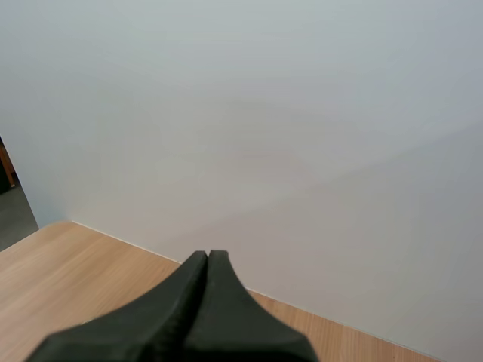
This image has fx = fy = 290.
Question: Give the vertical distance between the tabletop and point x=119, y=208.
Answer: 3.4 inches

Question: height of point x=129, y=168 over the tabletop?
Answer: 7.5 inches

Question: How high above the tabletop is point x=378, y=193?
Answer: 10.2 inches

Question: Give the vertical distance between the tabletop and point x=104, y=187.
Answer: 5.1 inches

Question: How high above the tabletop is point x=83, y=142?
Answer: 8.8 inches

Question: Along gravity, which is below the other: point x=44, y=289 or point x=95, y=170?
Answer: Point x=44, y=289

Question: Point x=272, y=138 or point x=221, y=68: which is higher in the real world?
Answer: Point x=221, y=68

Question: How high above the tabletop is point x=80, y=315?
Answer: 0.0 inches

